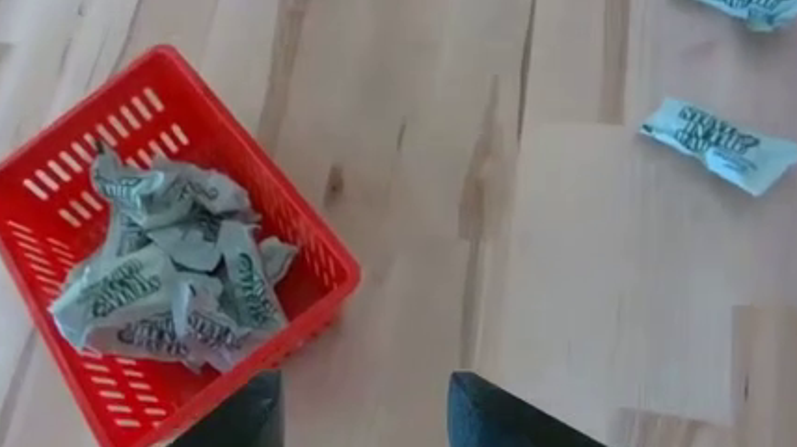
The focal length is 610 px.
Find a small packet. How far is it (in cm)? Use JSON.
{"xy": [747, 157], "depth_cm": 24.2}
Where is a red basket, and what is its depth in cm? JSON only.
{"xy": [155, 112], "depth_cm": 28.9}
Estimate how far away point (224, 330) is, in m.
0.254
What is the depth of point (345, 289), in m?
0.213
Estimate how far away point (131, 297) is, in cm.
23.7
